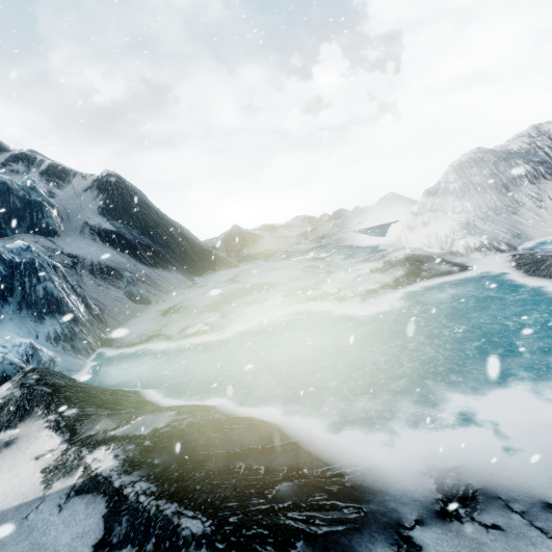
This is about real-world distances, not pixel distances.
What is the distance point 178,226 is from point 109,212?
667 centimetres

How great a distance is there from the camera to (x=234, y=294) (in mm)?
16561

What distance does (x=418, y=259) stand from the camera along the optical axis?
1477cm

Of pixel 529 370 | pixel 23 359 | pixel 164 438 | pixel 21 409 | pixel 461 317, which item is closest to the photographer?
pixel 164 438

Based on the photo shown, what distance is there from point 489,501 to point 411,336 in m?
5.56

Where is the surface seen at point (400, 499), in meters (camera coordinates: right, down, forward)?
(1.52, 2.71, 4.22)

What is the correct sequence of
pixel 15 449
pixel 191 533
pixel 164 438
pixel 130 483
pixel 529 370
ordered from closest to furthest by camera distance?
pixel 191 533
pixel 130 483
pixel 164 438
pixel 15 449
pixel 529 370

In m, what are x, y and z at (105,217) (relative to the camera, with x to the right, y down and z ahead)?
(-12.94, -4.47, 24.92)

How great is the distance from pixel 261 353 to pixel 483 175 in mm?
17212

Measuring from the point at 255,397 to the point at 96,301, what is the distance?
44.6 feet

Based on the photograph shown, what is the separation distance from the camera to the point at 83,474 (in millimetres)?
4776

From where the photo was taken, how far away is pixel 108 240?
23.0m

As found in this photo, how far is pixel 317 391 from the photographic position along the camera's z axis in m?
7.70

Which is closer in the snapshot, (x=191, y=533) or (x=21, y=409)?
(x=191, y=533)

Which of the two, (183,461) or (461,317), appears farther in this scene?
(461,317)

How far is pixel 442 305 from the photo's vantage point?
1095cm

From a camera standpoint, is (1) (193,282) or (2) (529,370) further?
(1) (193,282)

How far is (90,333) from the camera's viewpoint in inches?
577

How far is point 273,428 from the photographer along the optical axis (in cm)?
610

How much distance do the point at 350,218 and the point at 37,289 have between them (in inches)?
1975

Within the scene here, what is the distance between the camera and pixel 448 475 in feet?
14.8

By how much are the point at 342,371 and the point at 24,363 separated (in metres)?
9.85

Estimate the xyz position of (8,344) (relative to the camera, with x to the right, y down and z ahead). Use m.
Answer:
(-9.59, 2.43, 12.02)
